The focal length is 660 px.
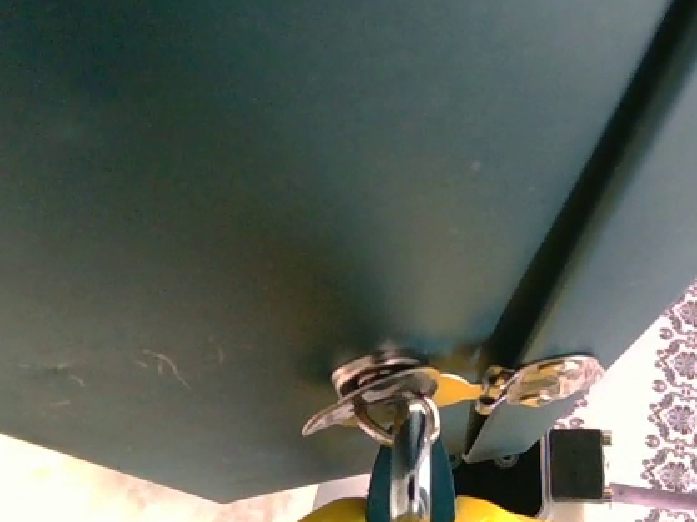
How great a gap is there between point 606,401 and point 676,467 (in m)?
0.09

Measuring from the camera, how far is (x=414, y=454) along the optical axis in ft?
0.25

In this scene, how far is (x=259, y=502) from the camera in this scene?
15.58 inches

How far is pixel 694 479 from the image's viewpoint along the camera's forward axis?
61.9 cm

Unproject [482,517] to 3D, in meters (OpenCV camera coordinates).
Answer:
(0.017, 0.033, 0.082)

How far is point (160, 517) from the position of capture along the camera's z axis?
0.26 m

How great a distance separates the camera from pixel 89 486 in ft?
0.65

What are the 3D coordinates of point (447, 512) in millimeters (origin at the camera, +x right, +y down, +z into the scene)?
(13, 32, 80)

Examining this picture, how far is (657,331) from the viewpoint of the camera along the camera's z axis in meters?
0.68

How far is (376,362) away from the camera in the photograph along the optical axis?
3.44 inches

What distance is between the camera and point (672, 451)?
0.63 metres

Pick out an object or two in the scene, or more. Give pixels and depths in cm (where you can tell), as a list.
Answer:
- metal hasp [381,381]
- dark box [214,150]
- padlock [411,474]: 7.5 cm
